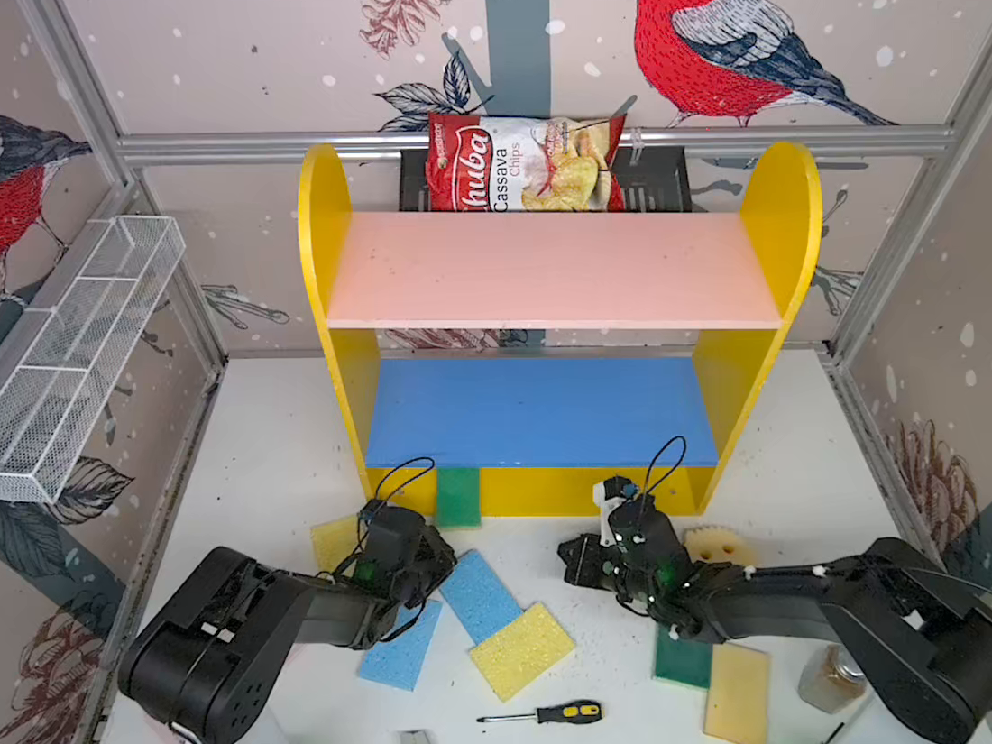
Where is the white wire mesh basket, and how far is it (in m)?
(23, 445), 0.710 m
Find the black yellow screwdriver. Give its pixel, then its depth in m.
(571, 711), 0.808 m
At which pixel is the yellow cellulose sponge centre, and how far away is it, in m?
(524, 647), 0.868 m
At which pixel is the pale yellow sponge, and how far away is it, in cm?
(739, 676), 84.3 cm
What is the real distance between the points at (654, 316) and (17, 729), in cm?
87.3
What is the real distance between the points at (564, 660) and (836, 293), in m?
0.822
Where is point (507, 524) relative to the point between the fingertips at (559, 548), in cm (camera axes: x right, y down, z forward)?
-7.3, -2.6, 4.7
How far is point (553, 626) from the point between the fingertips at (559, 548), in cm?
10.6
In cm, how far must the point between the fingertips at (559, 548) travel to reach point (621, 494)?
14.0
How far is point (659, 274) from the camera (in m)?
0.759
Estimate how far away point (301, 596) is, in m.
0.506
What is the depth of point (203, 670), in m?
0.467
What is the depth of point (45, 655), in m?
0.813
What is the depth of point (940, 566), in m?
1.001
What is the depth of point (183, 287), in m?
1.126
